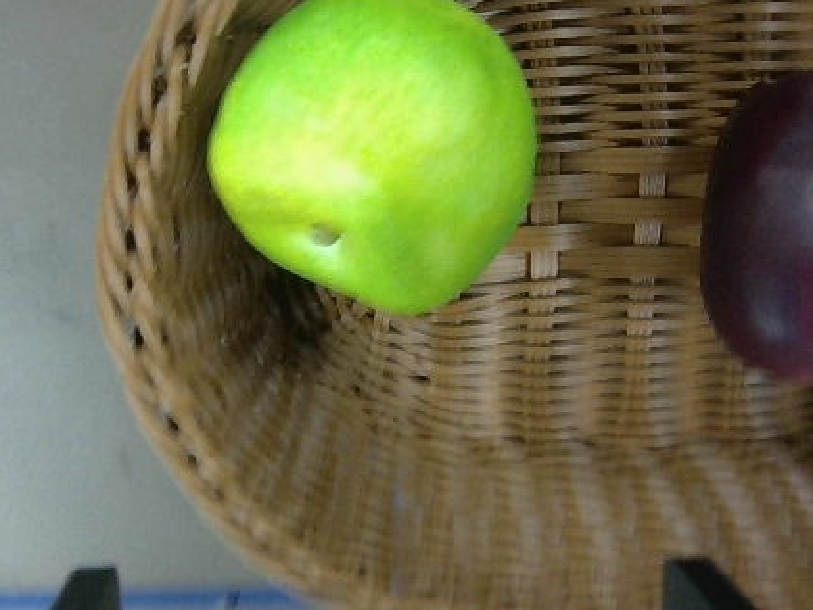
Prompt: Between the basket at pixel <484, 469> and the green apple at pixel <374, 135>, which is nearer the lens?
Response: green apple

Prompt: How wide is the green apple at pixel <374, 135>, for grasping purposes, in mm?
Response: 80

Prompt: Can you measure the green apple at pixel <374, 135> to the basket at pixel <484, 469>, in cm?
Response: 14.0

